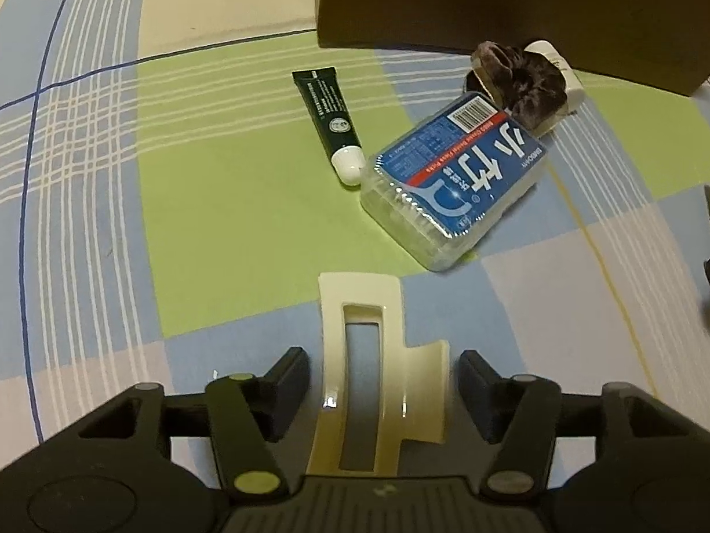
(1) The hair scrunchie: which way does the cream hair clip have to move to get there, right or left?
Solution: right
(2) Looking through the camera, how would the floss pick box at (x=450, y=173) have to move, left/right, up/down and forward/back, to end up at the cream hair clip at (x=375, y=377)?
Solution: left 32 millimetres, down 83 millimetres, back 17 millimetres
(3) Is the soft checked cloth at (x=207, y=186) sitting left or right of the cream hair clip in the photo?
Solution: left
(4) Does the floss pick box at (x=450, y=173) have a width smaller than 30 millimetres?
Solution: nope
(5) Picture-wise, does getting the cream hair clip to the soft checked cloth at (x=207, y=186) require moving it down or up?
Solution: up
